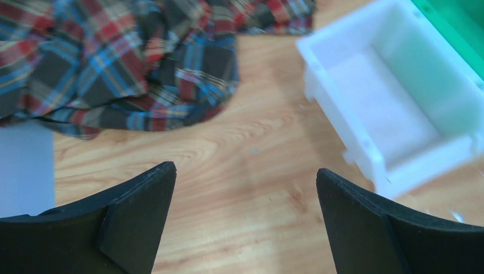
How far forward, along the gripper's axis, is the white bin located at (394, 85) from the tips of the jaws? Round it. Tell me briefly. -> The white bin located at (394, 85): 17 cm.
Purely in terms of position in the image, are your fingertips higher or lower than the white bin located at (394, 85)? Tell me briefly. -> The fingertips are lower in the image.
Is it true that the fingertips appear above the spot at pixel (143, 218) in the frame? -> Yes.
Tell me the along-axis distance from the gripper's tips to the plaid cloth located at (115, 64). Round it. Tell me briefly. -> I'd say 19 cm.
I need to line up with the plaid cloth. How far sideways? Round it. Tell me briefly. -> For the plaid cloth: 17 cm to the left.
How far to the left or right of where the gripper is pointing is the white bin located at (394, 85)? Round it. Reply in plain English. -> Roughly 18 cm to the right for the white bin located at (394, 85).
